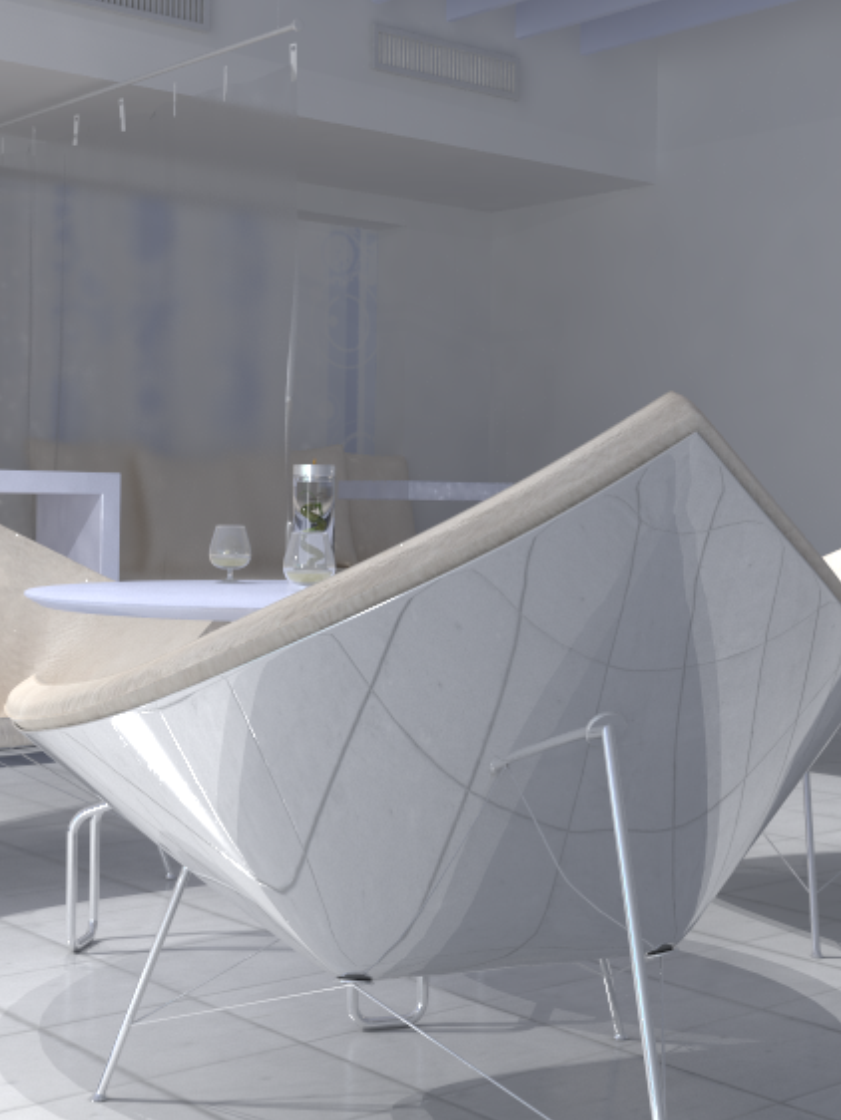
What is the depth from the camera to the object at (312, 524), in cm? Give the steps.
Edges: (309, 462), (308, 585)
Actual size across the view: about 18.1 cm
Size in pixels = sqrt((309 - 308)^2 + (585 - 462)^2) = 123 px
Focal length: about 1770 px
Distance from the camera = focal length * actual size / size in pixels = 1770 * 18.1 / 123 = 260.5 cm
